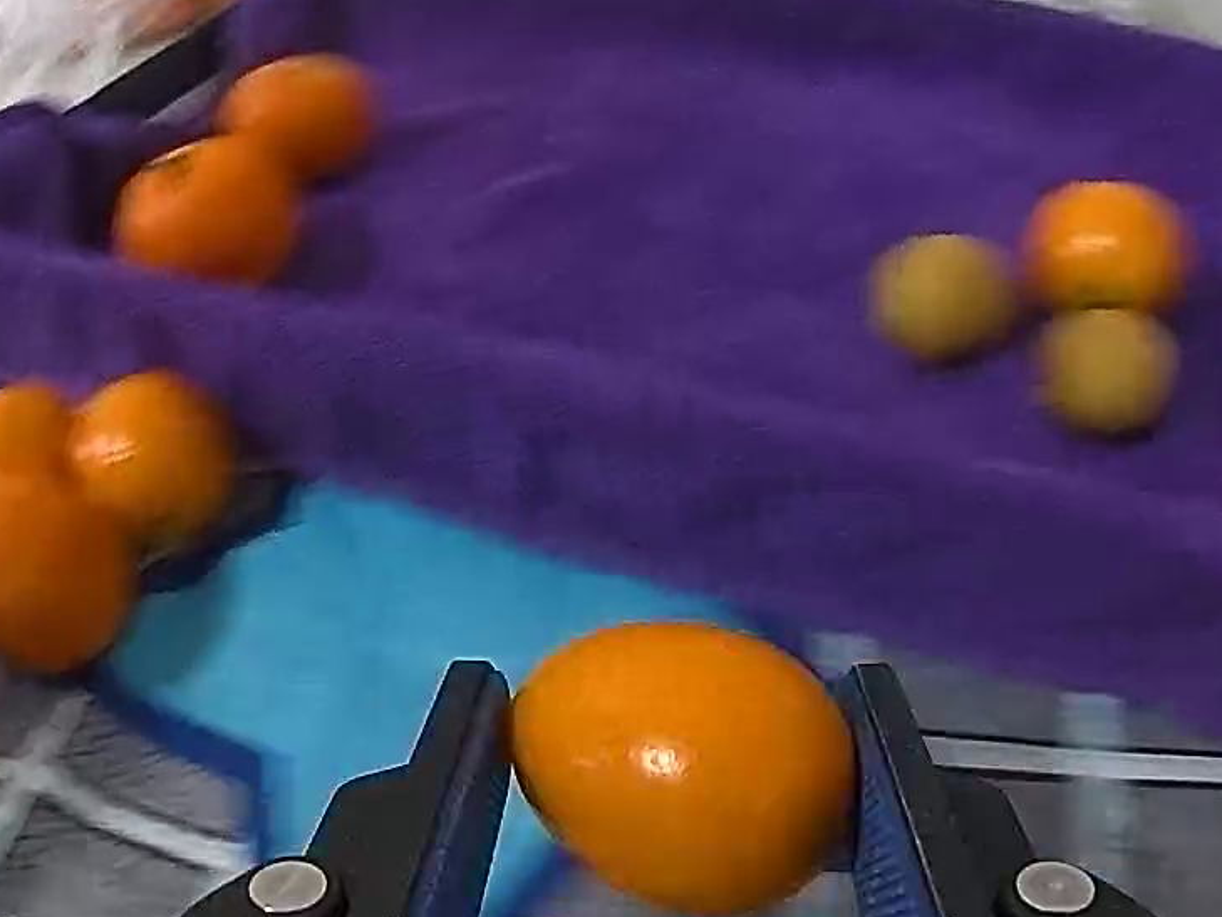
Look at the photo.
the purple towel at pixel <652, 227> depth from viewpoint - 24 cm
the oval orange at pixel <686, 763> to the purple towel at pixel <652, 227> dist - 17 cm
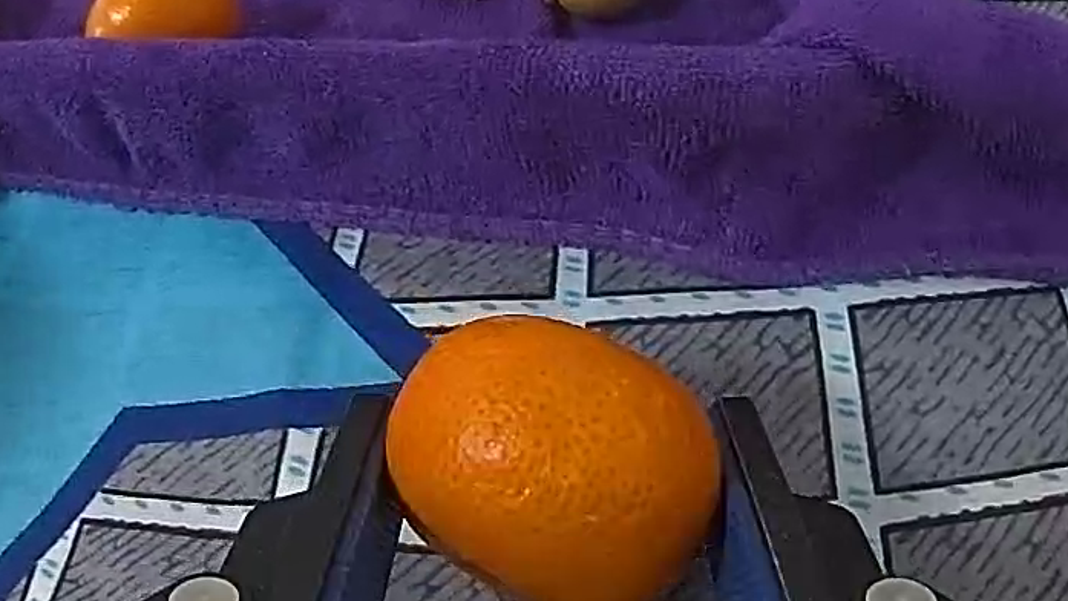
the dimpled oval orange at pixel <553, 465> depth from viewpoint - 9 cm
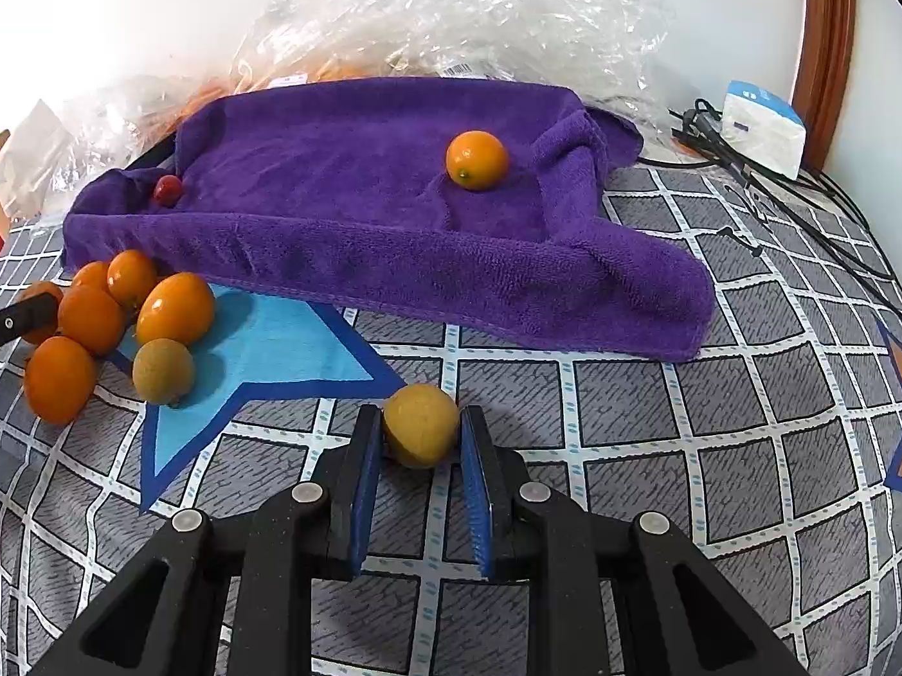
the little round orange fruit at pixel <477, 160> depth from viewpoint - 19 cm
